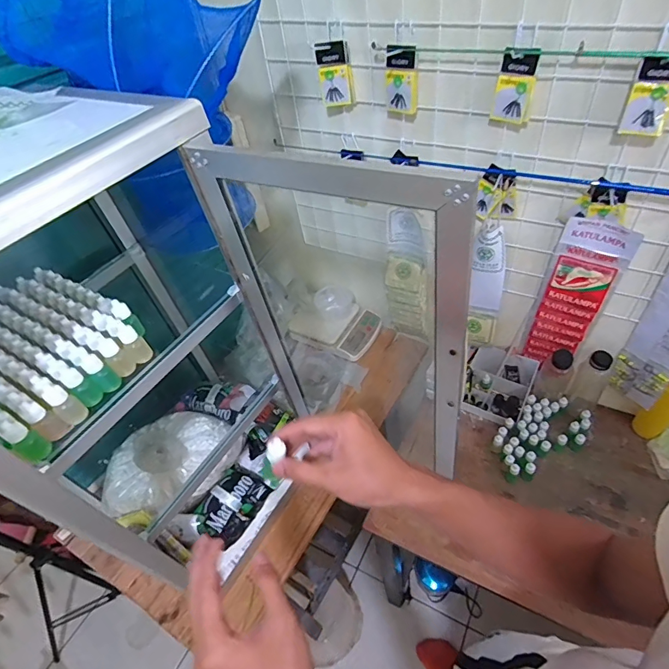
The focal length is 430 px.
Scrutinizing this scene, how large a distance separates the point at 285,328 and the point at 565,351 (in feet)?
2.128

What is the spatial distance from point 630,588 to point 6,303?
2.533 feet

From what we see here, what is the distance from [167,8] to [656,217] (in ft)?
2.428

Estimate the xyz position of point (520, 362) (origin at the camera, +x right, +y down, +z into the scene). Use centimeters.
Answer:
(43.7, 6.7, 96.6)

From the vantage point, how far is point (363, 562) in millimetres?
1456

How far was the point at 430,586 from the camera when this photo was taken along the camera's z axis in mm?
1315

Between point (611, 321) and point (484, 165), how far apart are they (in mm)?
394

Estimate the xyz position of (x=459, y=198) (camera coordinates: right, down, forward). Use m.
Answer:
(0.096, -0.103, 0.318)

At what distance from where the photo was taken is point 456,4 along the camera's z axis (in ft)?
1.922

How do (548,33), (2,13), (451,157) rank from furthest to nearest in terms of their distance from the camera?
(451,157)
(548,33)
(2,13)

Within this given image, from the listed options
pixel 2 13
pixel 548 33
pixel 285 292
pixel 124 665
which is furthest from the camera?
pixel 124 665

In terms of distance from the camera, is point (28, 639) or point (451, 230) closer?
point (451, 230)

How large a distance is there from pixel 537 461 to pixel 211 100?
2.937 feet

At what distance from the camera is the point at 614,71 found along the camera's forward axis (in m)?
0.543

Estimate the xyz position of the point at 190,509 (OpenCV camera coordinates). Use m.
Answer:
(-0.252, 0.310, 0.765)

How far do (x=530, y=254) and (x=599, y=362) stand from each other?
0.924 ft

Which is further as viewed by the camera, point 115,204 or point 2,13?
point 115,204

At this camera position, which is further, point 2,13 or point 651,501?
point 651,501

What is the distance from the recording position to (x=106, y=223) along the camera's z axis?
2.198 feet

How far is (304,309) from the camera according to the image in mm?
1096

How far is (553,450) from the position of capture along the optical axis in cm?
89.0

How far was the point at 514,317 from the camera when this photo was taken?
2.946 feet

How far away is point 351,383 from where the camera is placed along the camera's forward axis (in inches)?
38.84
